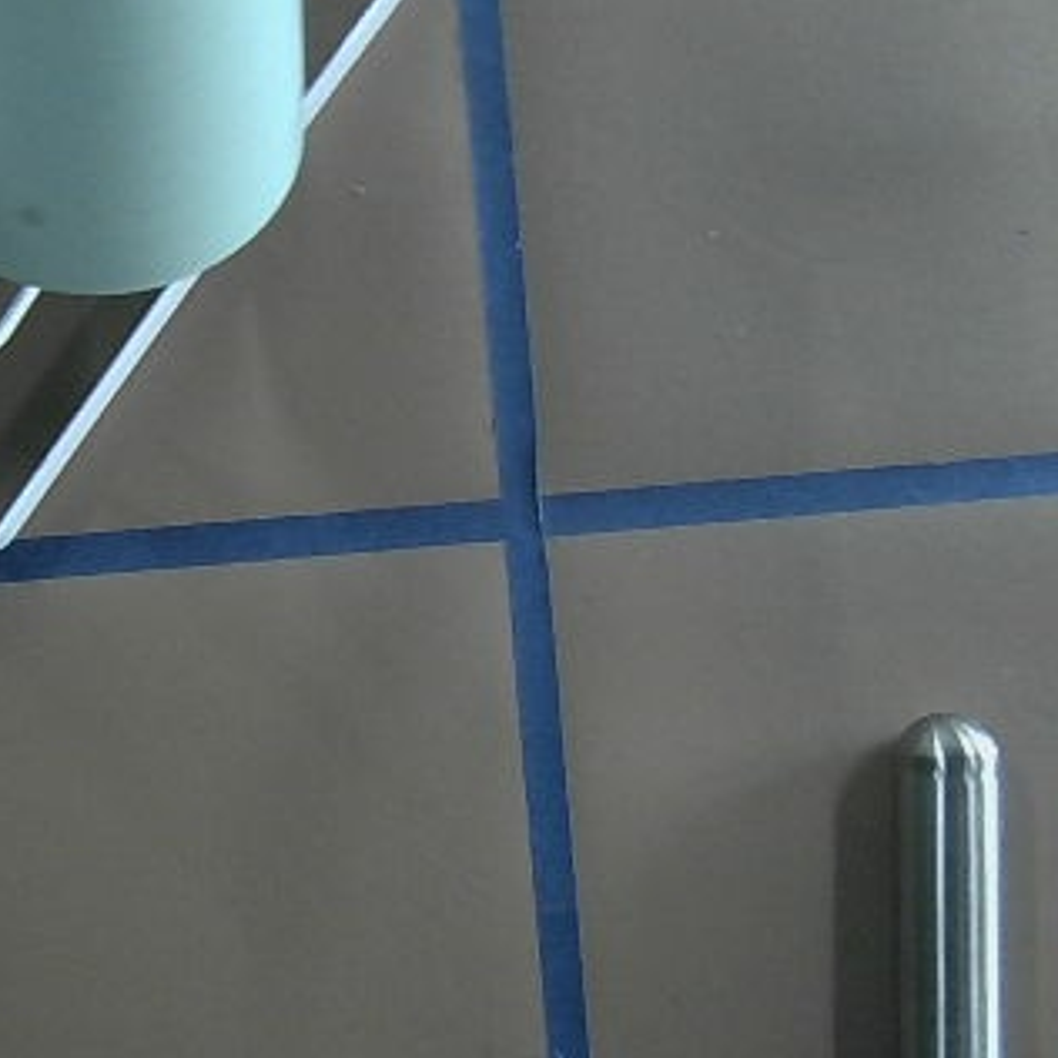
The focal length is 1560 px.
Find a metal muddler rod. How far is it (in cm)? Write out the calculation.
Pixel: (945, 761)
Endpoints: (905, 1050), (1002, 1049)
Apparent size = √((1002 − 905)² + (1050 − 1049)²) = 97 px
True size ≈ 2.2 cm
Distance from the camera = focal length × true size ÷ apparent size = 1560 × 2.2 ÷ 97 = 35.4 cm
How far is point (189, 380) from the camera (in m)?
0.360
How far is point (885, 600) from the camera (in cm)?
36.8
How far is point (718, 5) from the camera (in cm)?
36.0
